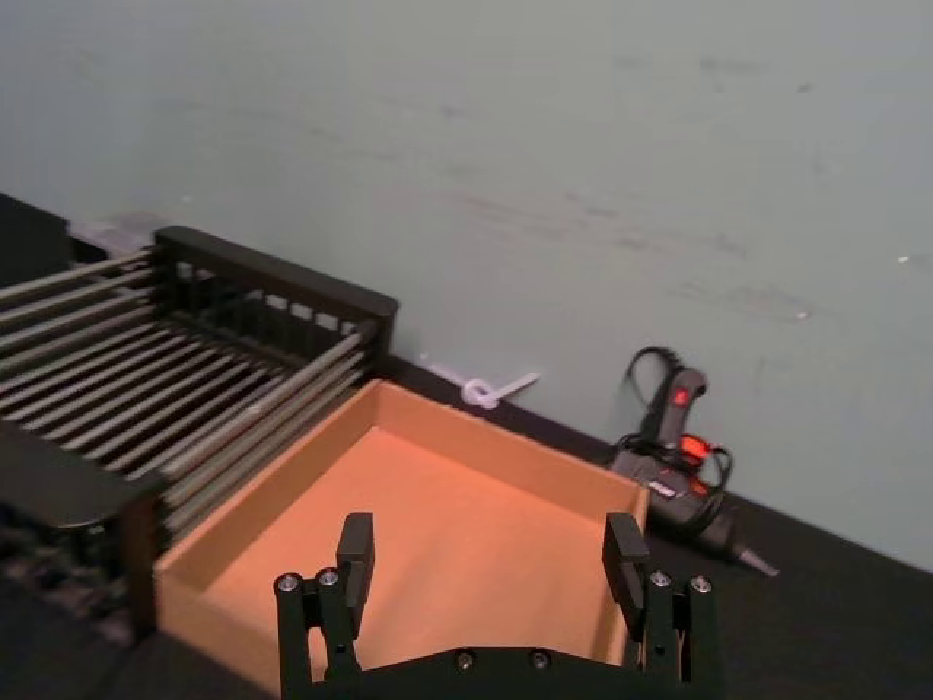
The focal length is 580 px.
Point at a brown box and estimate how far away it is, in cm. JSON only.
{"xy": [490, 518], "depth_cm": 36.9}
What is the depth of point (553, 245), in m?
0.431
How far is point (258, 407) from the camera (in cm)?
29.7
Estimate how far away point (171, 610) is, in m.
0.253
